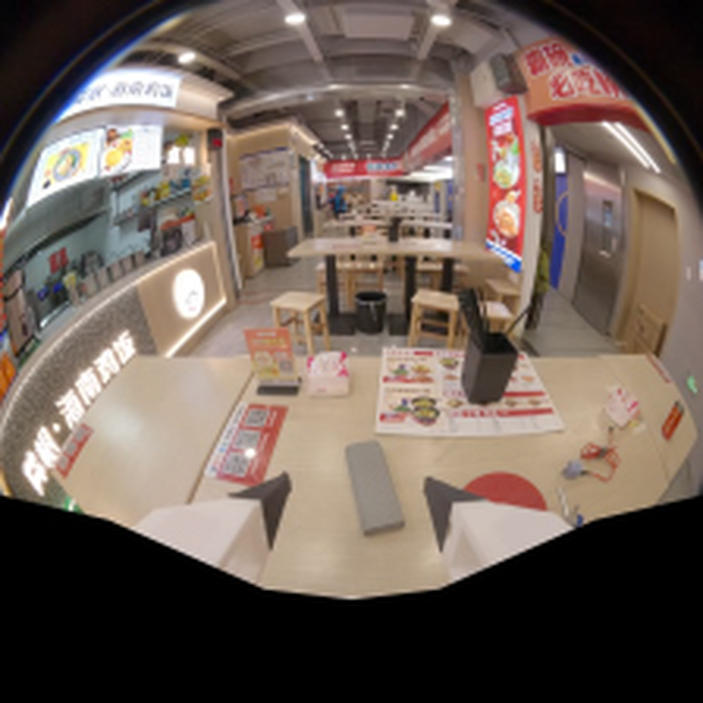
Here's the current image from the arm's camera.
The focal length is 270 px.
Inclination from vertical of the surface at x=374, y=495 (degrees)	88
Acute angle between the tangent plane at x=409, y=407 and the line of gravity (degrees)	89
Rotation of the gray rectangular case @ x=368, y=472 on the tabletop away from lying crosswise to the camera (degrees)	81
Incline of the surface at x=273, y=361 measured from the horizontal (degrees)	90
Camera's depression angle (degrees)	33
